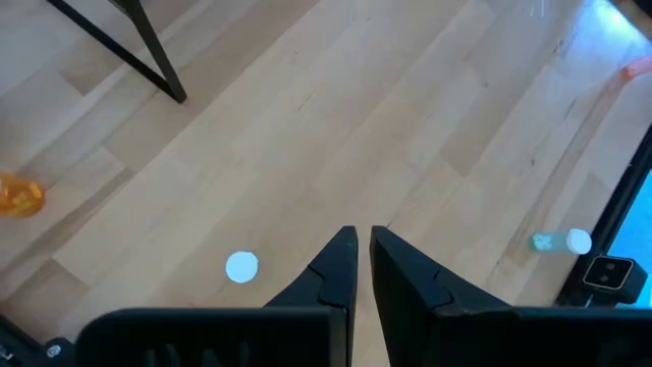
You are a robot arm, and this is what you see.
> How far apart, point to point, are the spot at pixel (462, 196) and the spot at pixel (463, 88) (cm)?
14.2 centimetres.
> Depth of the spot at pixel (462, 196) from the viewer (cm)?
40.4 centimetres.
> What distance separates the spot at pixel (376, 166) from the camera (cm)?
38.6 centimetres.
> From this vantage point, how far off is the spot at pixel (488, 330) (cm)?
3.9 centimetres.
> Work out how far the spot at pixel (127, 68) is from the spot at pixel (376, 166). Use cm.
28.9 centimetres.
